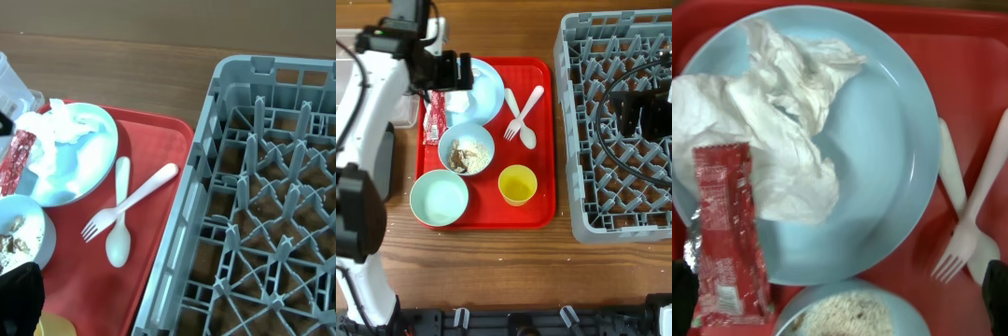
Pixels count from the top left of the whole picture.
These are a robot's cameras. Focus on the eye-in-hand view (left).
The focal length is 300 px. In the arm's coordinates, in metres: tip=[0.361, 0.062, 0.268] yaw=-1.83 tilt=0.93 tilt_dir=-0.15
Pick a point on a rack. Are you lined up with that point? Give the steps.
Rack: at (313, 187)
Spot straight below the gripper: (225, 315)
Gap right in the image ≈ 0.117 m
Gap up in the image ≈ 0.144 m
Image right, in the arm's axes = (cos(yaw), sin(yaw)) = (cos(-1.83), sin(-1.83)) = (-0.256, -0.967)
Image up, in the arm's axes = (-sin(yaw), cos(yaw)) = (0.967, -0.256)
Move = gap right × image right + gap up × image up = 0.117 × (-0.256, -0.967) + 0.144 × (0.967, -0.256) = (0.109, -0.150) m
New position = tip + move = (0.361, 0.062) + (0.109, -0.150) = (0.470, -0.088) m
Distance to move = √(0.109² + (-0.150)²) = 0.185 m
Lined up (within 0.02 m)? 0.185 ≥ 0.02, so no
